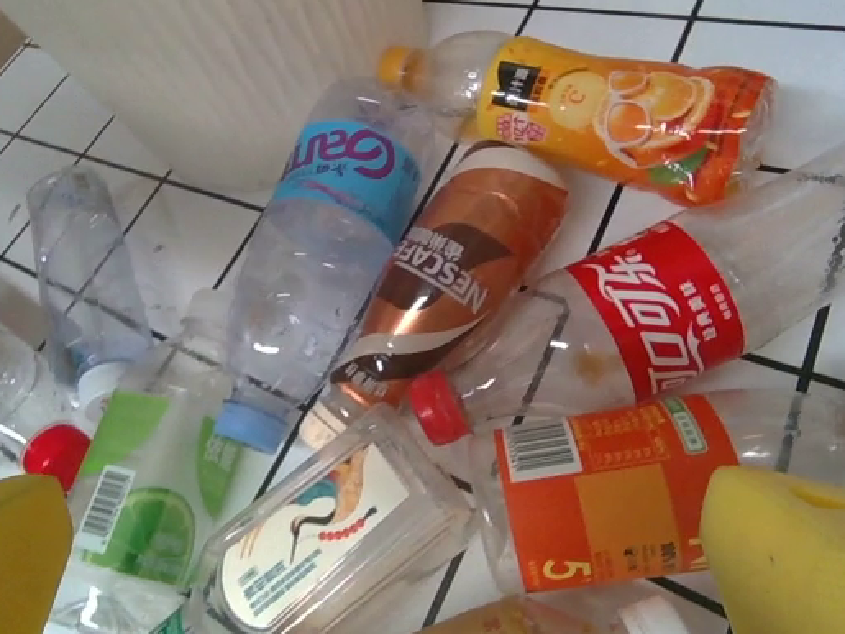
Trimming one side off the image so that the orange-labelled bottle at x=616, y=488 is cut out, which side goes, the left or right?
right
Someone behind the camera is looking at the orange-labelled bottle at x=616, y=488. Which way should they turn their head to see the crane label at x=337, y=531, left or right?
left
